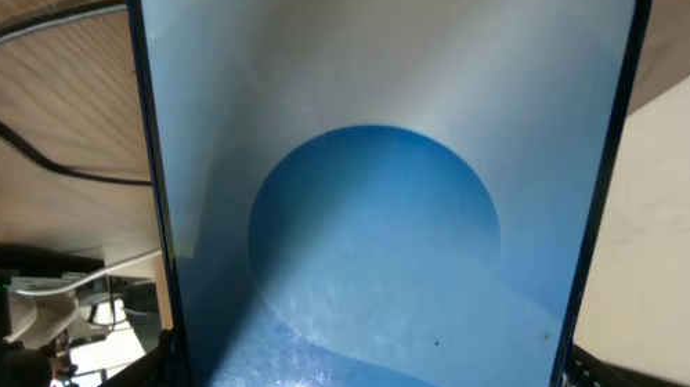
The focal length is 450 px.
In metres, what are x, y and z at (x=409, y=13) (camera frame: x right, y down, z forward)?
(0.010, -0.027, 0.067)

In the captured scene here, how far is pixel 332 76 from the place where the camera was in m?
0.07

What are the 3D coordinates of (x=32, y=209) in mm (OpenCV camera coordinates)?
(-262, 14, 390)

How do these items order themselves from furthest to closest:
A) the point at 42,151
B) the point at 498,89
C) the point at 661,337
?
the point at 661,337
the point at 42,151
the point at 498,89

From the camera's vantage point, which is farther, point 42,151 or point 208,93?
point 42,151

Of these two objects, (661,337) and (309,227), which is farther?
(661,337)

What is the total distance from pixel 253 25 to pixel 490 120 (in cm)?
3.9

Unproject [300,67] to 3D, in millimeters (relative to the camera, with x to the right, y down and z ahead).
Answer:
(-7, -20, 71)

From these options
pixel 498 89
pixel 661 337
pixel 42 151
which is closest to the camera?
pixel 498 89

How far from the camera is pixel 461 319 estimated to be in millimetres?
82

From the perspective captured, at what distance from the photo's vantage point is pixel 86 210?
0.42 metres

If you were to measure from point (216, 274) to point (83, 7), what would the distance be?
0.15 metres

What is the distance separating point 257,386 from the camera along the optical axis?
9.0 cm

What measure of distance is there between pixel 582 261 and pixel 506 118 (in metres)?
0.03

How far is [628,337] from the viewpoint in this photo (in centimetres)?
67.6

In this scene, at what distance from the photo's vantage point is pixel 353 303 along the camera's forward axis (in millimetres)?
83

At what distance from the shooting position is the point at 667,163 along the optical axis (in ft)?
1.71

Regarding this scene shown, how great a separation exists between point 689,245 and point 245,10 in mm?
620

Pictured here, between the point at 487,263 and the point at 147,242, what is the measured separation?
61.8 centimetres

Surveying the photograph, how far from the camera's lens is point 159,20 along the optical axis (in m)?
0.07

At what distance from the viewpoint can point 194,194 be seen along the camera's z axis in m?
0.08

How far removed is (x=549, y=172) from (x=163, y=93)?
6.4cm
